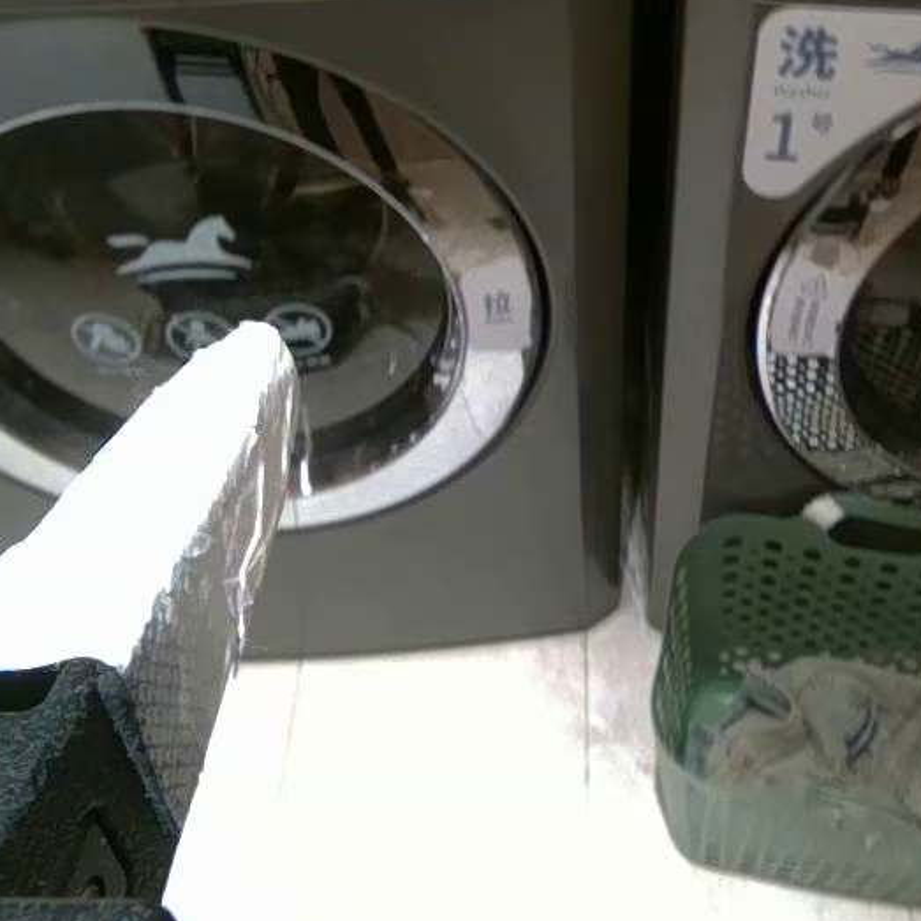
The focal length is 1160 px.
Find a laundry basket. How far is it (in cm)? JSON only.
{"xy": [870, 589], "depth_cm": 116.5}
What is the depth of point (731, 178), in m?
0.813
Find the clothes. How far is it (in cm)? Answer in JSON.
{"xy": [833, 740], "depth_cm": 120.3}
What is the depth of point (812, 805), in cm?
99.4
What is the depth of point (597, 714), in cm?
131.2
